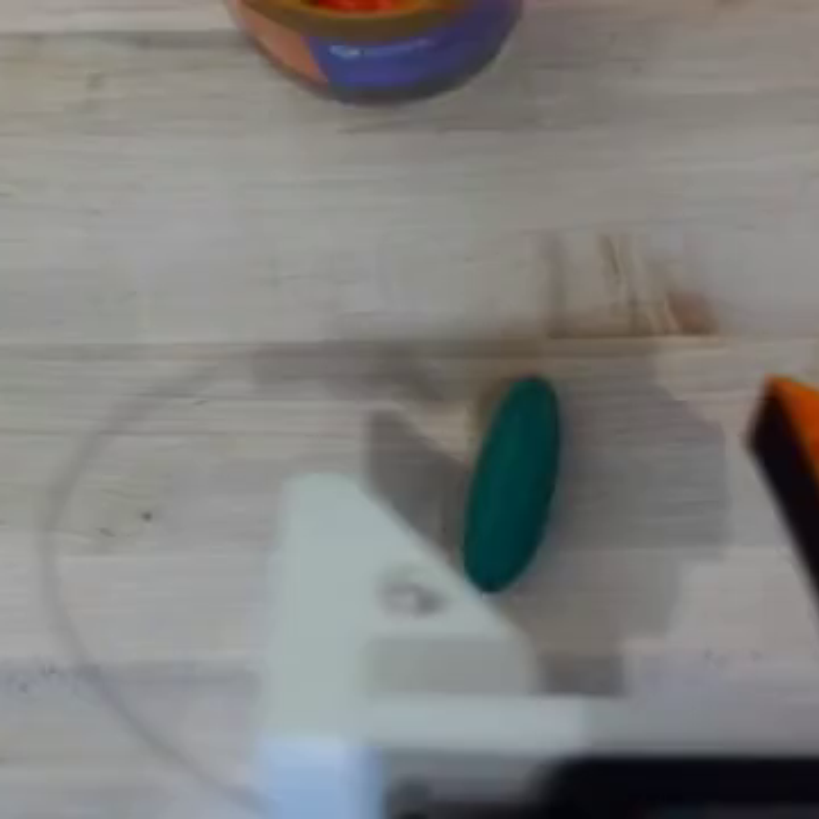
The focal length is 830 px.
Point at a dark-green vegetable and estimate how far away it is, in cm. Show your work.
Position in the image: (510, 483)
Endpoints: (490, 593), (534, 374)
Apparent span = √((534 − 490)² + (593 − 374)²) = 223 px
Physical span ≈ 9.5 cm
Distance from the camera = focal length × physical span ÷ apparent span = 830 × 9.5 ÷ 223 = 35.4 cm
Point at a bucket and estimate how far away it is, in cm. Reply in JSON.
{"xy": [376, 35], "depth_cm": 32.3}
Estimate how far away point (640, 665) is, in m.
0.356
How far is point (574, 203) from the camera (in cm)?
38.3
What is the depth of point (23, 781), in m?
0.354
